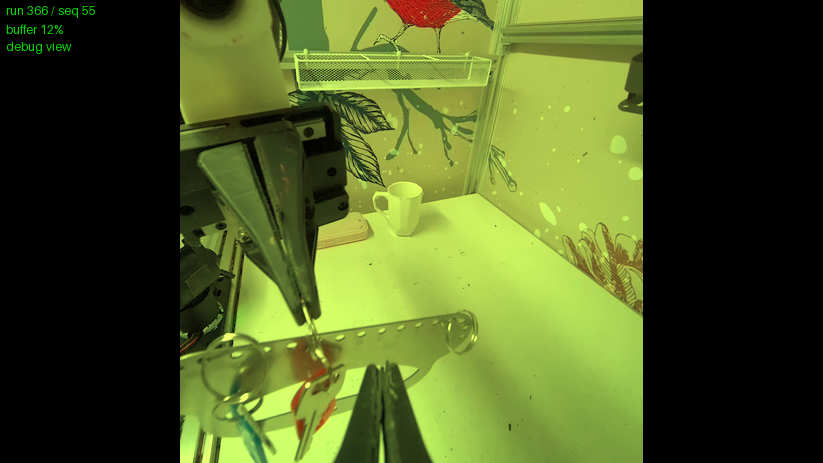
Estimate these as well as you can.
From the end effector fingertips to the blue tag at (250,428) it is 5.8 cm.
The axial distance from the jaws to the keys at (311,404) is 0.8 cm.
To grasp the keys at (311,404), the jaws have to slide left.
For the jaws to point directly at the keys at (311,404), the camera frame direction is down.
